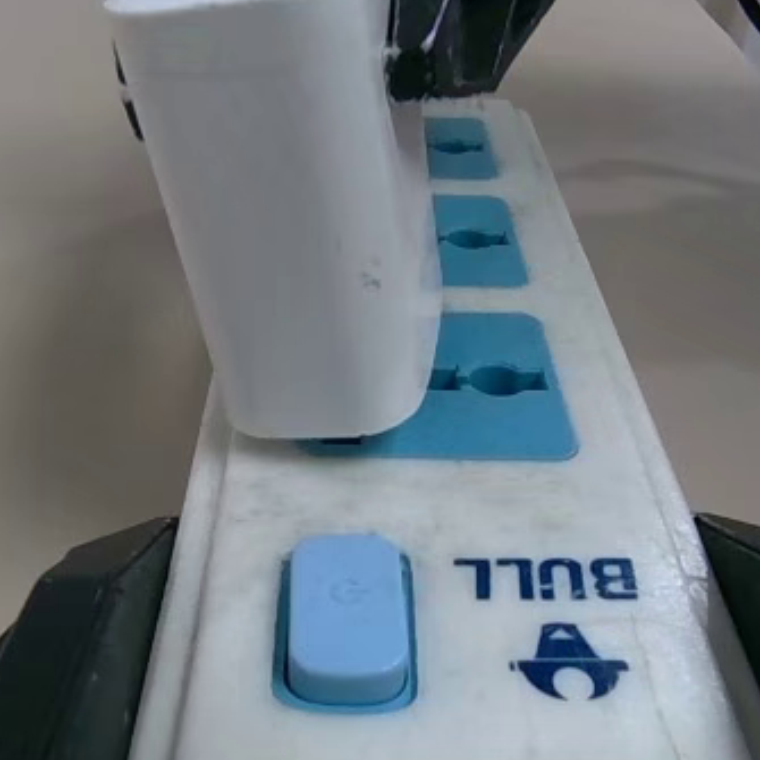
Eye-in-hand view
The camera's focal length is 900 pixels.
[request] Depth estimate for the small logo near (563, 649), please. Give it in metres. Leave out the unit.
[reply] 0.084
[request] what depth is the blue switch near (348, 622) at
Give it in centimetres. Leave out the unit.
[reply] 8.2
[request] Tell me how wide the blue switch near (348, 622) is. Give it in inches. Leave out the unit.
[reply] 0.5
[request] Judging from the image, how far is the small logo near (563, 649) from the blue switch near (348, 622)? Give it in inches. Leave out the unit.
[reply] 0.8
